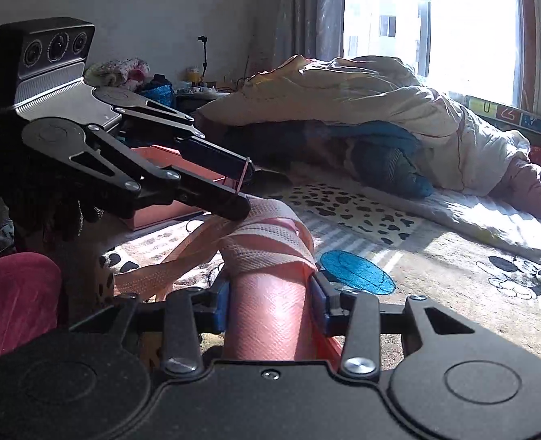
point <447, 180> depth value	0.881 m
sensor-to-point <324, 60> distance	1.949 m
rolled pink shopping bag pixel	<267, 318>
